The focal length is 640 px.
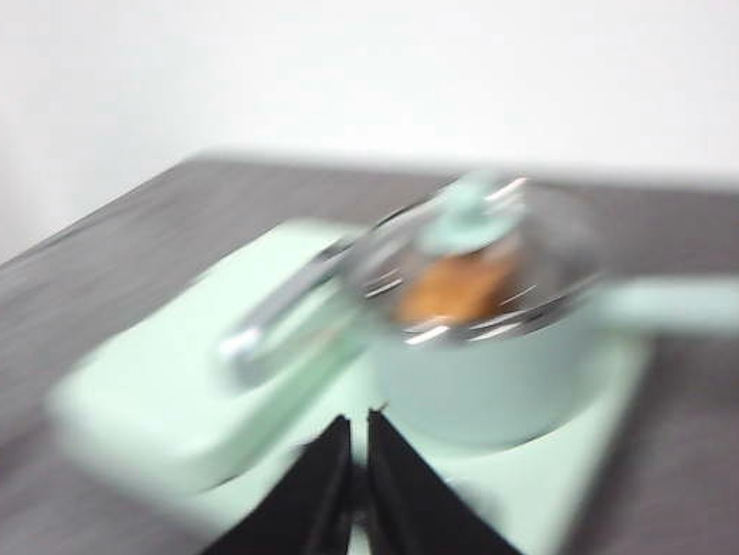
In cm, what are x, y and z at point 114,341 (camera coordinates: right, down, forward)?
(-20.1, 5.0, 50.0)

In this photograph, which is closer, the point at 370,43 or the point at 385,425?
the point at 385,425

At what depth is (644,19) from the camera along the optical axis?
657 mm

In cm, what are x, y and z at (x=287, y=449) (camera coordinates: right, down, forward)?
(-5.3, 11.0, 40.9)

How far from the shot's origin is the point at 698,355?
49.1 cm

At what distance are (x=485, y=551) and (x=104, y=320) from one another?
689 mm

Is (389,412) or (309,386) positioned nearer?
(389,412)

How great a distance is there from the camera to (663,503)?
0.392 m

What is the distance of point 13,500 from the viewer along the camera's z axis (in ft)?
1.609

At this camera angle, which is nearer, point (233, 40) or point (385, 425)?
point (385, 425)

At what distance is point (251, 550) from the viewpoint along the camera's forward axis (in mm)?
76

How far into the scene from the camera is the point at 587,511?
396mm

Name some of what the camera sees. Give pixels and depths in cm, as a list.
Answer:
- orange-brown potato (458, 284): 38.4 cm
- steamer (487, 368): 34.7 cm
- lid (464, 227): 37.3 cm

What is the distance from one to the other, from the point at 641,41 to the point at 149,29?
734mm

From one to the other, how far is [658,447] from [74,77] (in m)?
1.149

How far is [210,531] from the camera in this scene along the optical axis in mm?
433

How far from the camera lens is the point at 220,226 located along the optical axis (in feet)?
2.771

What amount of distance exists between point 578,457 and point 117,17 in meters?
1.002
